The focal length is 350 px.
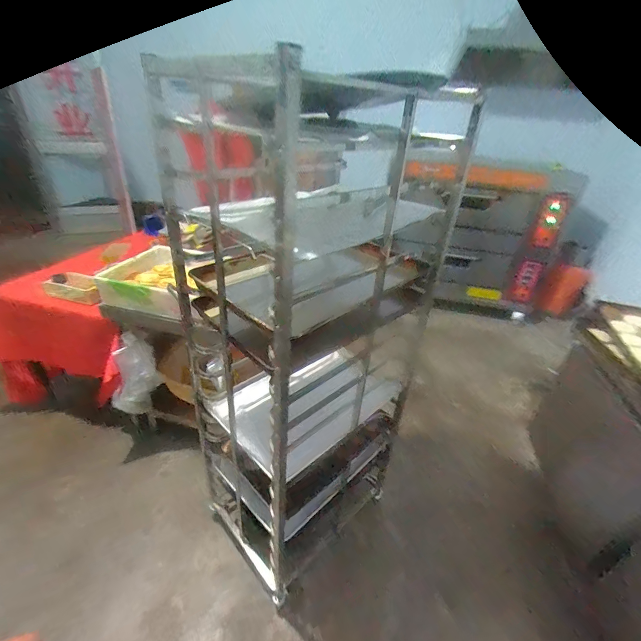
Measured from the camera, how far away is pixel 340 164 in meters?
1.09

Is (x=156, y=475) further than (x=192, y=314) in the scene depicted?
Yes

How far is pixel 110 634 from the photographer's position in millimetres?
1198

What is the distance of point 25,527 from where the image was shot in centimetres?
147.6

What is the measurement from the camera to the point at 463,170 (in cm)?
87.7

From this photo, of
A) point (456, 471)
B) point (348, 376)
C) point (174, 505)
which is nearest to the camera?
point (348, 376)

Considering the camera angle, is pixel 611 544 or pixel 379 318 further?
pixel 611 544

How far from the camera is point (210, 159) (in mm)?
752

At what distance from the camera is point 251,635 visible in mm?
1186

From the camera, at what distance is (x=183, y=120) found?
0.65 m

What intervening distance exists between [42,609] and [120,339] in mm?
985

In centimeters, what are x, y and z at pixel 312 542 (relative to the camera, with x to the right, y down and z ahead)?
(-3.3, 87.1, 138.3)

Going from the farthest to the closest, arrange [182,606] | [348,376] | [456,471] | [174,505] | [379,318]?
[456,471], [174,505], [182,606], [348,376], [379,318]

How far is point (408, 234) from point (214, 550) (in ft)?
4.58

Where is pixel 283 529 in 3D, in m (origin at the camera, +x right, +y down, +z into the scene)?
(-0.115, 0.648, 1.094)

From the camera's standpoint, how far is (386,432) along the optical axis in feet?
4.33

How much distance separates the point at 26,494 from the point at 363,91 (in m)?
2.11

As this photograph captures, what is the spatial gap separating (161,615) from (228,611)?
0.775 ft

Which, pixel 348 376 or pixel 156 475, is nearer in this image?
pixel 348 376

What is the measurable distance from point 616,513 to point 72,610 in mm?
1973

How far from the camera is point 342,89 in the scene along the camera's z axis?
2.346 feet

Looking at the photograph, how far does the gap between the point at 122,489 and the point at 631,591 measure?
2.03 m

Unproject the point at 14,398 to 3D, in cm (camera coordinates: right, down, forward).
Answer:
(-164.1, 41.8, 189.0)
